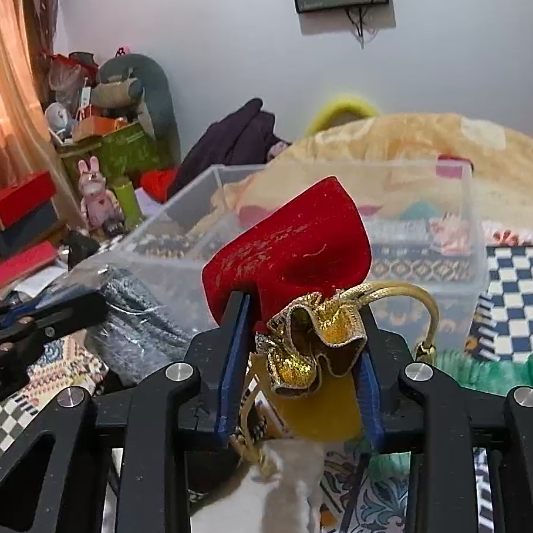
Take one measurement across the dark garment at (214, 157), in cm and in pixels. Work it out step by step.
Real span ≈ 36.9 cm
Opposite edges: (169, 187), (274, 120)
Span in the image = sqrt((274 - 169)^2 + (187 - 120)^2) = 125 px
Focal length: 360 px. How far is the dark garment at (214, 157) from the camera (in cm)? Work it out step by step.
Depth = focal length * real span / span in the image = 360 * 36.9 / 125 = 106.3 cm
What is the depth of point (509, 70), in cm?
127.2
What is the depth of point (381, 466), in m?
0.14
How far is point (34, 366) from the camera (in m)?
0.25
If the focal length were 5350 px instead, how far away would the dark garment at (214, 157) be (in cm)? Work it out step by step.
Depth = focal length * real span / span in the image = 5350 * 36.9 / 125 = 1579.3 cm
